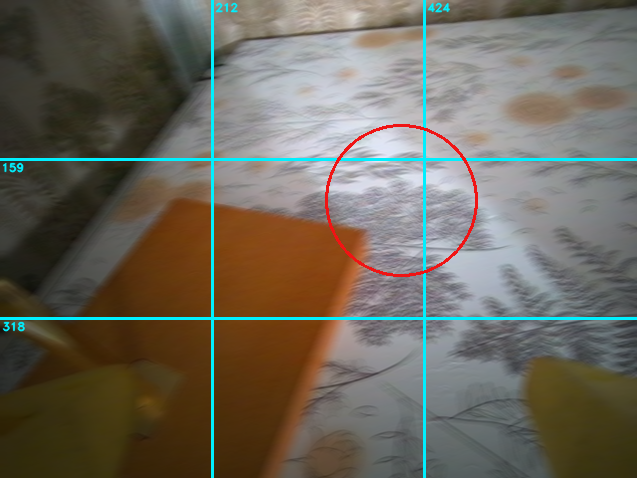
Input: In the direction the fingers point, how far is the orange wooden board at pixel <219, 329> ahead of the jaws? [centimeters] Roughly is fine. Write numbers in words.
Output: six centimetres
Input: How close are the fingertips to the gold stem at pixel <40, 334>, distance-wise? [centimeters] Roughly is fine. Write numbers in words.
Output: eight centimetres
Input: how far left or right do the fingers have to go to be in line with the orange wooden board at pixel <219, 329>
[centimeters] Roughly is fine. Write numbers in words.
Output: left five centimetres
